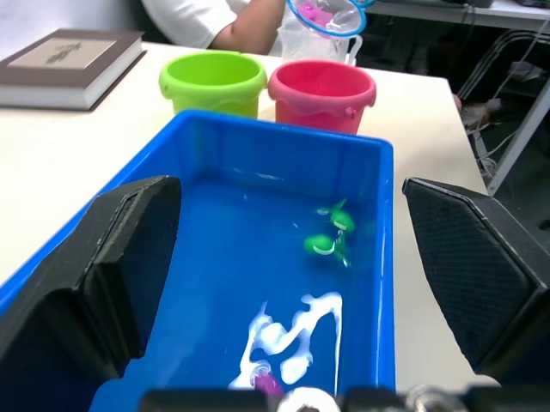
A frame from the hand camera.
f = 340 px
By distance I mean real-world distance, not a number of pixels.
the spot at column 147, row 156 to the spot at column 105, row 355 straight line: 21.9 cm.
the spot at column 463, row 321 depth: 7.2 cm.
the spot at column 159, row 209 z-depth: 7.8 cm.
